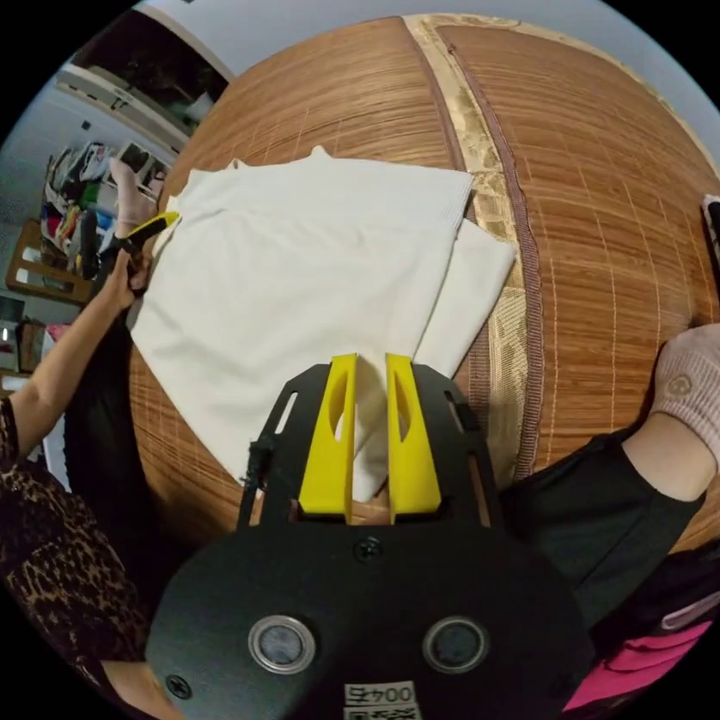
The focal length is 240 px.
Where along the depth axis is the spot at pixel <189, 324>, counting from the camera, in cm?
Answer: 32.4
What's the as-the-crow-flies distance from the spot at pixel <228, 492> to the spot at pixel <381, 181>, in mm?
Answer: 485
